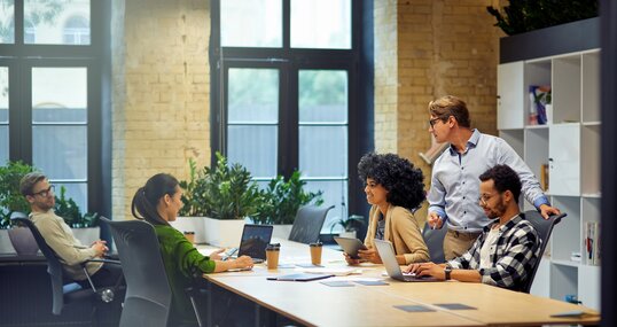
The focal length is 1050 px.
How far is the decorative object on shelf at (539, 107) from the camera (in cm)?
862.5
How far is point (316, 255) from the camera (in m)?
5.94
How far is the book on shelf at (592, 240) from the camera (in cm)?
774.6
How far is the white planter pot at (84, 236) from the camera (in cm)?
935.9
